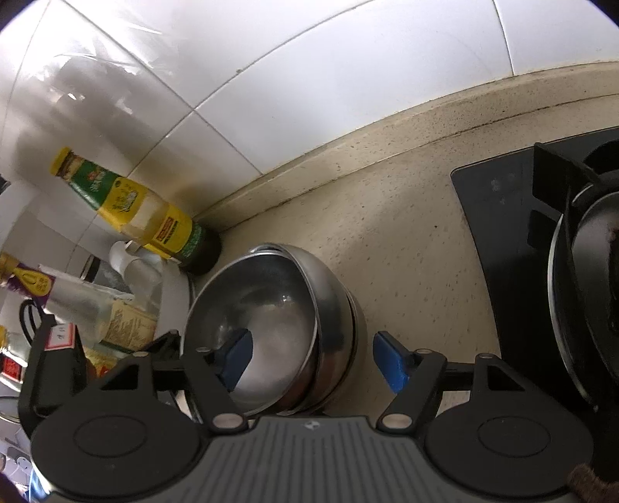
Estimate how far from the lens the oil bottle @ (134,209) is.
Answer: That's 11.6 in.
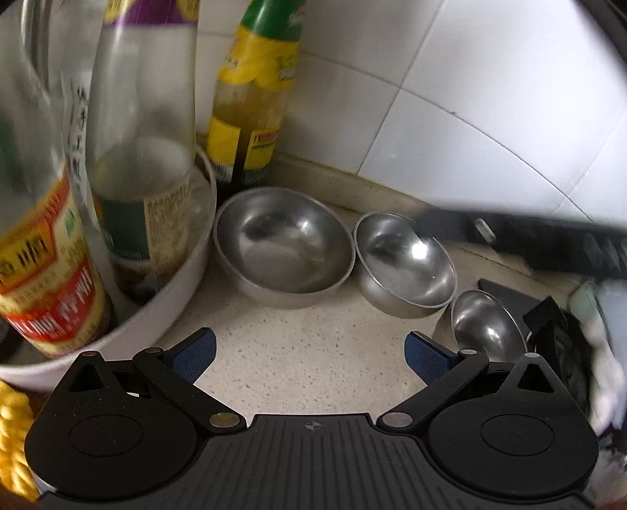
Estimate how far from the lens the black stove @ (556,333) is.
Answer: That's 10.6 in.
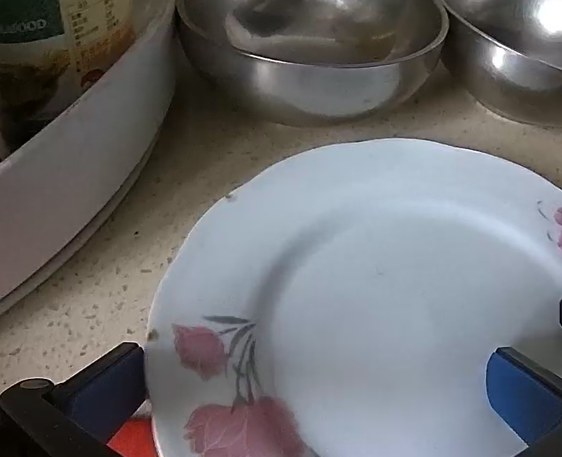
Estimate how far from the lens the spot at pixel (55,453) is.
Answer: That's 2.8 in.
